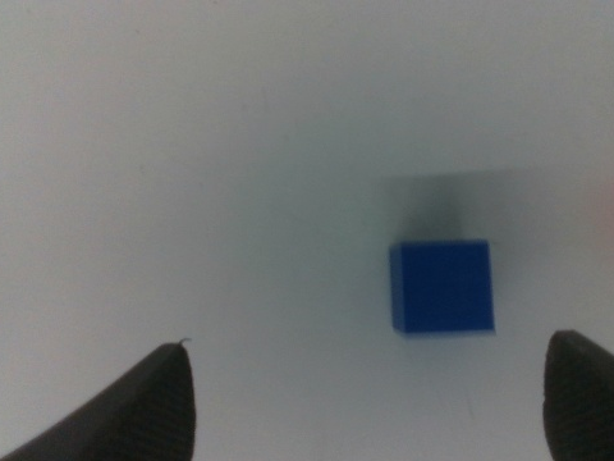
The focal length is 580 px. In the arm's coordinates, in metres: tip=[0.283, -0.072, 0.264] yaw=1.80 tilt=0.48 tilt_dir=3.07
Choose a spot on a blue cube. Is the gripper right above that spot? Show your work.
Blue cube: pixel (443, 287)
Going straight down, the gripper lands at: (300, 317)
Error right in the image ≈ 0.078 m
Error up in the image ≈ 0.017 m
Image right, in the arm's axes = (cos(yaw), sin(yaw)) = (cos(1.80), sin(1.80)) = (-0.227, 0.974)
Image up, in the arm's axes = (-sin(yaw), cos(yaw)) = (-0.974, -0.227)
Move = error right * image right + error up * image up = 0.078 * (-0.227, 0.974) + 0.017 * (-0.974, -0.227) = (-0.034, 0.072) m
New position = tip + move = (0.283, -0.072) + (-0.034, 0.072) = (0.249, 0.000) m
Length of the move = sqrt((-0.034)^2 + 0.072^2) = 0.080 m
Lined up (within 0.02 m)? 0.080 >= 0.02, so no
